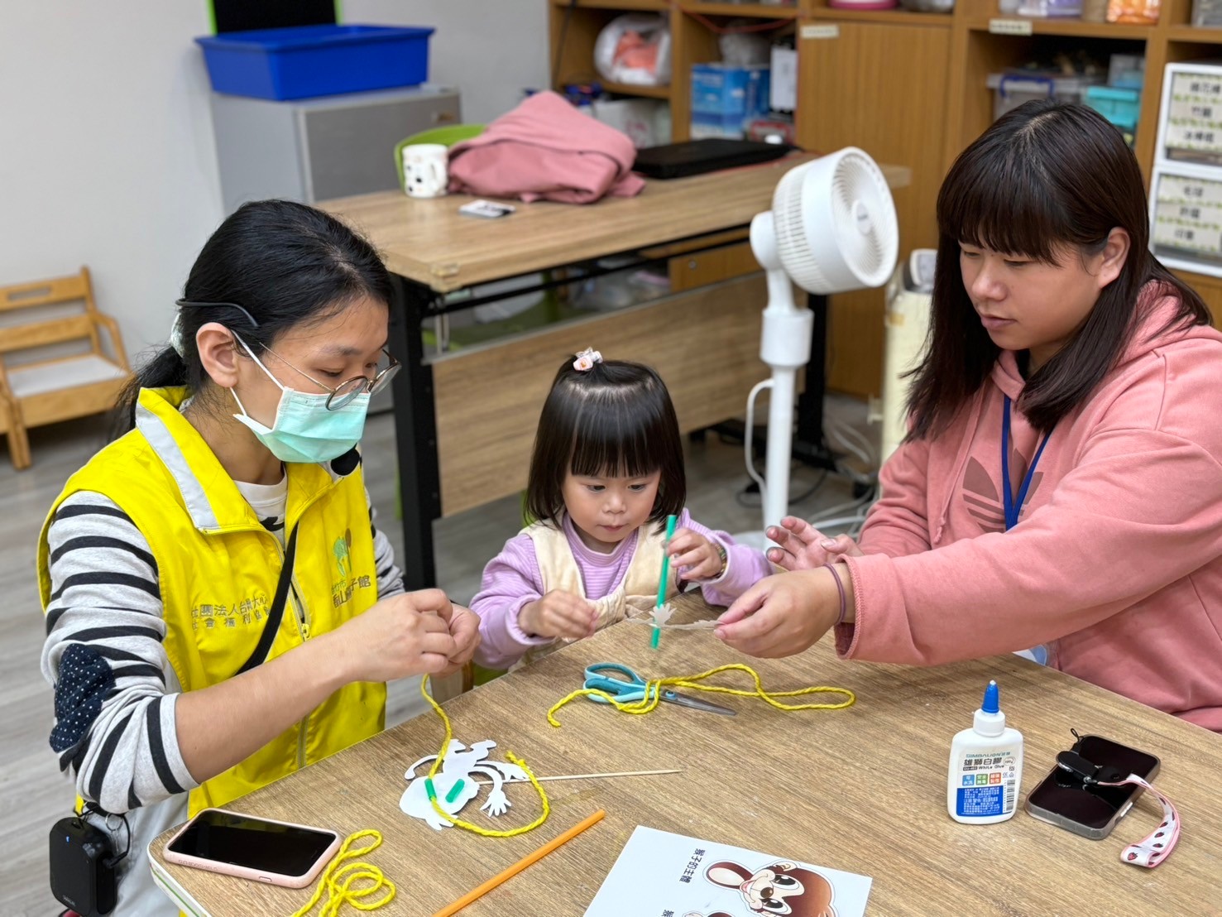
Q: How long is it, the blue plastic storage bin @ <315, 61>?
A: 0.45 meters
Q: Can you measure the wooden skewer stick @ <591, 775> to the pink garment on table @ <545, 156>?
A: 1.62 meters
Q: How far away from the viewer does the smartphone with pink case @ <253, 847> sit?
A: 1.43 meters
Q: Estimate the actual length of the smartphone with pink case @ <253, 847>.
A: 0.13 meters
